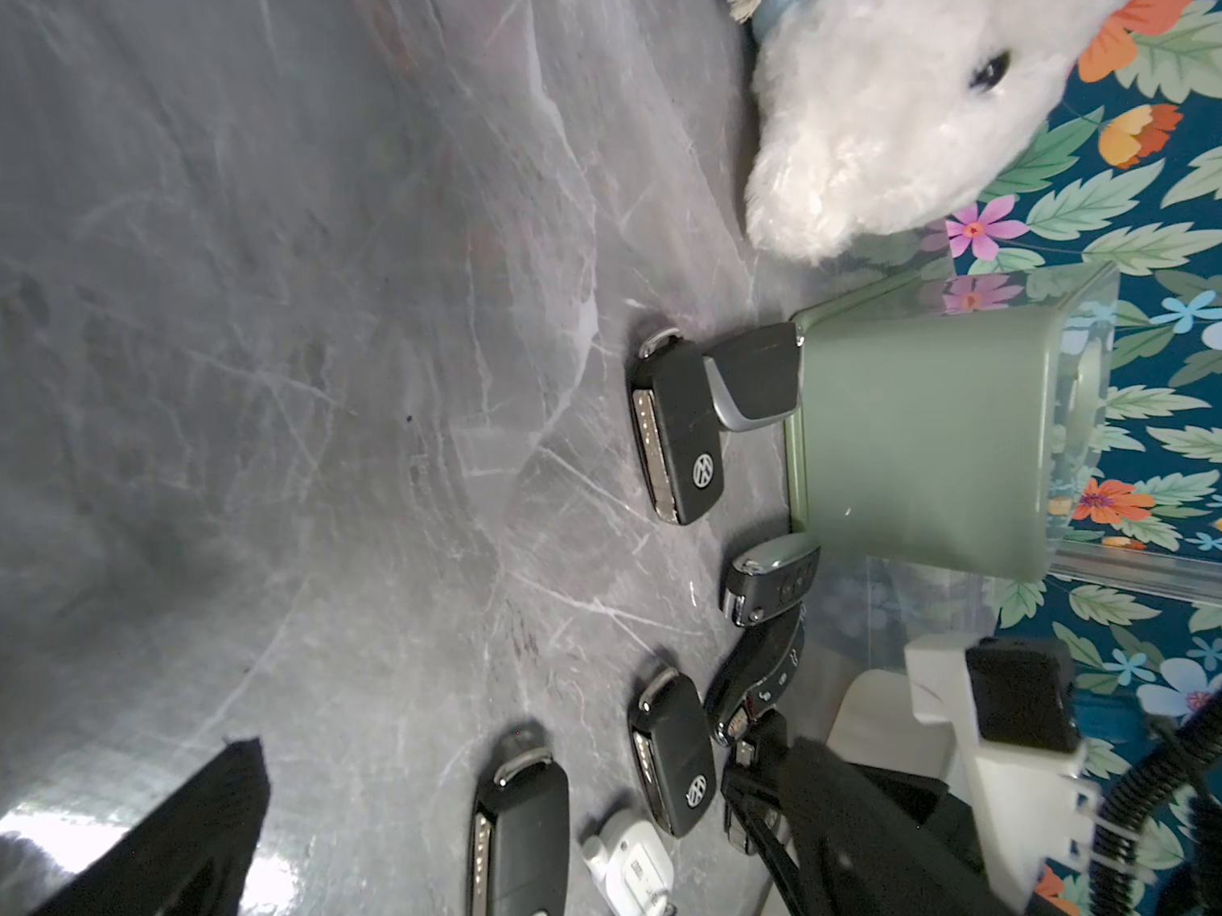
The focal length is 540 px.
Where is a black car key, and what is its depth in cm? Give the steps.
Location: (670, 738)
Endpoints: (658, 675), (689, 829)
Size in pixels = √((689 − 658)² + (829 − 675)²) = 157 px
Physical size ≈ 6.5 cm
Depth = focal length × physical size ÷ size in pixels = 540 × 6.5 ÷ 157 = 22.4 cm
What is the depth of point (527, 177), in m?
0.162
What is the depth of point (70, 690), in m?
0.105
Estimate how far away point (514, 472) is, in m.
0.169
